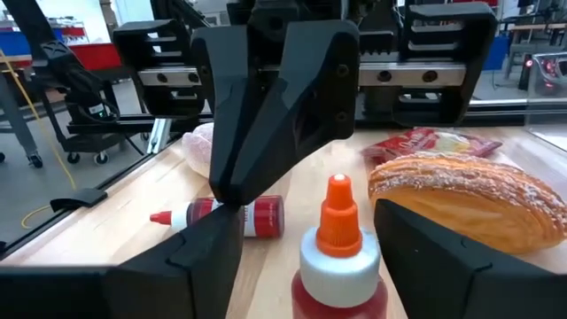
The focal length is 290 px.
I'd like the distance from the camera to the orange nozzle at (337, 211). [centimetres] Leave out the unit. 8.7
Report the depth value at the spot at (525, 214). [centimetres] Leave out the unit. 19.1
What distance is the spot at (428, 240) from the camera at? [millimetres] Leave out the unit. 73
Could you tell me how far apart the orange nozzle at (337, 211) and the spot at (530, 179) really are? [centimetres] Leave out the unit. 20.3
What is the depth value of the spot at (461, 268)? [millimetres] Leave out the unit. 62
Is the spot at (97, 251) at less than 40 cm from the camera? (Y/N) Y
